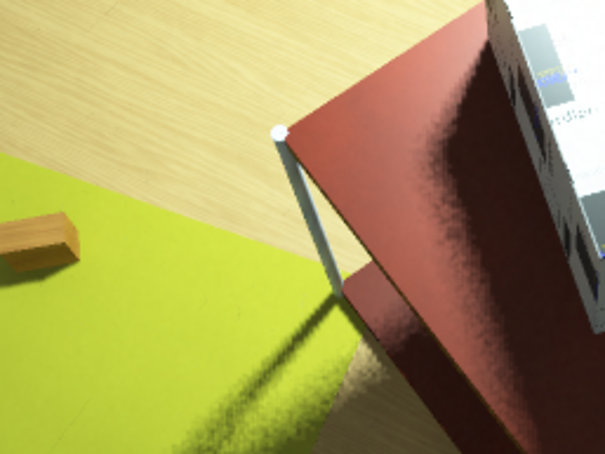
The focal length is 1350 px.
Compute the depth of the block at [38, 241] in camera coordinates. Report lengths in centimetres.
87.8
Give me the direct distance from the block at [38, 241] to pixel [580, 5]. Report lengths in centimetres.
43.2
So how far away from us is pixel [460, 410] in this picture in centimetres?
80.5
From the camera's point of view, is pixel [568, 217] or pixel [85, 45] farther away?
pixel [85, 45]
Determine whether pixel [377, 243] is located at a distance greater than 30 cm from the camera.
yes
